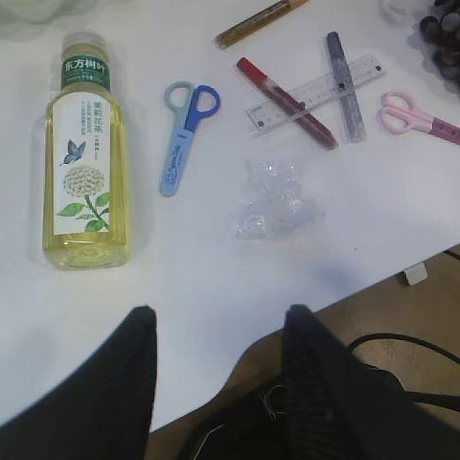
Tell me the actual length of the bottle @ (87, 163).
approx. 19.6 centimetres
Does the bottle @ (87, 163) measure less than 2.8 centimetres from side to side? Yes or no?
no
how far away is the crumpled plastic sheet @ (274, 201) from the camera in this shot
approx. 42.7 centimetres
